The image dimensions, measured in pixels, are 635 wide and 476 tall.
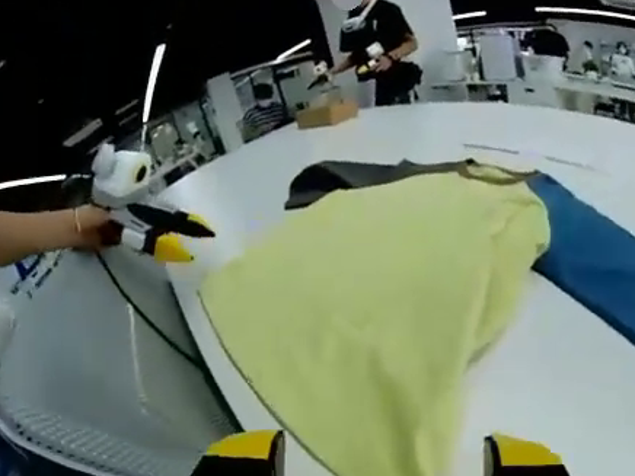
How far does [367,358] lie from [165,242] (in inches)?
10.04

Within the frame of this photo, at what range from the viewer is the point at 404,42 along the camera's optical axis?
4.442 ft

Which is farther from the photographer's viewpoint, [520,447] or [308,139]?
[308,139]

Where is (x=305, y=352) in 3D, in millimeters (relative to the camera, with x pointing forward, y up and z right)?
(233, -90, -12)

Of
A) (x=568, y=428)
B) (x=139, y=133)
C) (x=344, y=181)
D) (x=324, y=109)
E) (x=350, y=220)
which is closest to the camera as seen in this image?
(x=568, y=428)

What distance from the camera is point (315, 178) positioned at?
0.563 m

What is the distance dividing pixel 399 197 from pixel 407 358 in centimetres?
26.5

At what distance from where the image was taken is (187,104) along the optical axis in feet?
16.060

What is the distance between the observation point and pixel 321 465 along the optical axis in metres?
0.149

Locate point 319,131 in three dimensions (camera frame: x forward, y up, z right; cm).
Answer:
(122.3, 43.8, -0.5)

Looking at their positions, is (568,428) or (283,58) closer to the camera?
(568,428)

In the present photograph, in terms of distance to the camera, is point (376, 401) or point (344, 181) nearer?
point (376, 401)

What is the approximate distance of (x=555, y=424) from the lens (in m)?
0.110

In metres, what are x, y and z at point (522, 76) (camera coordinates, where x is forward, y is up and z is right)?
(1.811, 1.384, 1.488)

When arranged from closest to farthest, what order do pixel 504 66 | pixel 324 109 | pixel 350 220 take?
pixel 350 220 < pixel 324 109 < pixel 504 66

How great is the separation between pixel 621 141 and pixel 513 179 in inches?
17.29

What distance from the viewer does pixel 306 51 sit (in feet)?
16.390

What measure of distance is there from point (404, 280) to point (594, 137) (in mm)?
642

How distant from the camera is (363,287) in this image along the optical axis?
0.277 meters

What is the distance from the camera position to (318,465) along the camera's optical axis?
149mm

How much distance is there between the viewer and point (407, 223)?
349 millimetres

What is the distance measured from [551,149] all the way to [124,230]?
698 millimetres

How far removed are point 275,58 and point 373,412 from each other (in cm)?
595.4
